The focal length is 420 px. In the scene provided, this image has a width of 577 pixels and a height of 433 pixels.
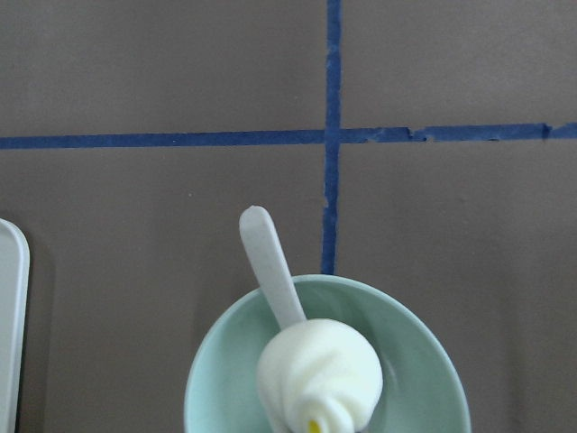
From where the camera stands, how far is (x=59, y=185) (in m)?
0.316

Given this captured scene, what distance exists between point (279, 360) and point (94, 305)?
0.170 meters

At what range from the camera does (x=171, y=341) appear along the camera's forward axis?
28.0 cm

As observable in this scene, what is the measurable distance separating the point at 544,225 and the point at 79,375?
31.6cm

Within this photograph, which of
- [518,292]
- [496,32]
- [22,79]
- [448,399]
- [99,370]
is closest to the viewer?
[448,399]

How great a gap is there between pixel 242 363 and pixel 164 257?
97 millimetres

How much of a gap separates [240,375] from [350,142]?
0.159 m

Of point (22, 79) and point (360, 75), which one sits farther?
point (22, 79)

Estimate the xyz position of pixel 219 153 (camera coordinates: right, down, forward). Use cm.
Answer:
(-4.9, -4.3, 29.1)

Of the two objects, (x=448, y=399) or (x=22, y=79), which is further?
(x=22, y=79)

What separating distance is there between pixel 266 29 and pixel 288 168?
0.103 m

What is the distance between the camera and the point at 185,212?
0.953ft

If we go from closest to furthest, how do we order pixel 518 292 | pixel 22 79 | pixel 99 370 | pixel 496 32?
pixel 518 292
pixel 496 32
pixel 99 370
pixel 22 79

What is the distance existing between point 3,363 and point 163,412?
0.131 meters

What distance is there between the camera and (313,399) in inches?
6.72

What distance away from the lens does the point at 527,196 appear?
0.245 meters

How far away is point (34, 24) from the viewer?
34.3 centimetres

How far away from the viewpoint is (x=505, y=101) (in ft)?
0.838

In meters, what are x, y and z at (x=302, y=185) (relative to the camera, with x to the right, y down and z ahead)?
(0.008, -0.020, 0.275)

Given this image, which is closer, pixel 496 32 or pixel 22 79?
pixel 496 32

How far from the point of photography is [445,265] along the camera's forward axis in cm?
25.0

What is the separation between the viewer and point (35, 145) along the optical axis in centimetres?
32.6

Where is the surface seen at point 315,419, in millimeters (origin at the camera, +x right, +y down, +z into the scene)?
(11, 81, 166)
